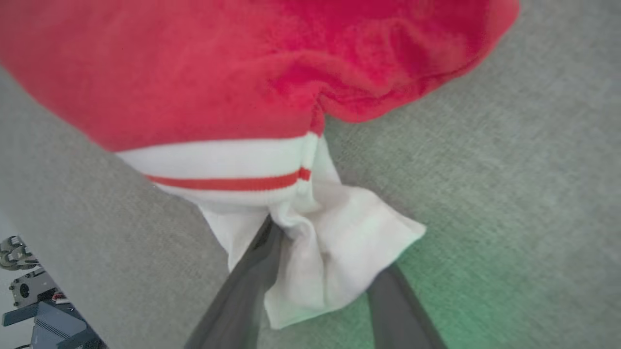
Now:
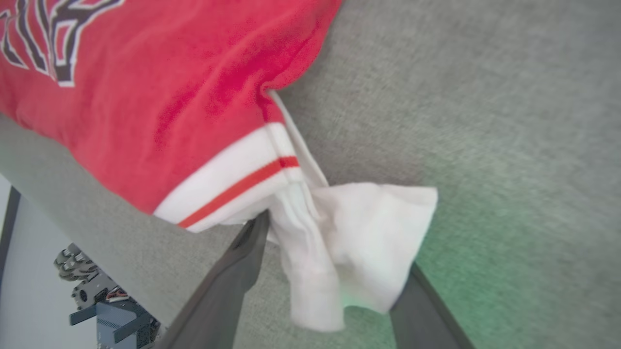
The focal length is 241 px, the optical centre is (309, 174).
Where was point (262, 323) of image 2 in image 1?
out of view
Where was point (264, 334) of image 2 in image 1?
out of view
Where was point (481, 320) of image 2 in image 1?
out of view
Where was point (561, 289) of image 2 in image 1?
out of view
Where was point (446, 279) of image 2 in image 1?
out of view
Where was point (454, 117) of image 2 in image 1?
[573, 301]
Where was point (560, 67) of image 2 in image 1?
out of view
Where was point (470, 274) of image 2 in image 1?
out of view
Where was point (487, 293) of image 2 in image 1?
out of view
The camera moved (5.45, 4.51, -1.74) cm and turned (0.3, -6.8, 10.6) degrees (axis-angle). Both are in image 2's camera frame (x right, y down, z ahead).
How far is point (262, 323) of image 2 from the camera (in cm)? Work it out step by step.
Match in image 1: out of view, so can't triangulate
Estimated depth ~ 11.8 cm
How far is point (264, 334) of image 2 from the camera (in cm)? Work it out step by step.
Match in image 1: out of view, so can't triangulate
Estimated depth ~ 11.9 cm
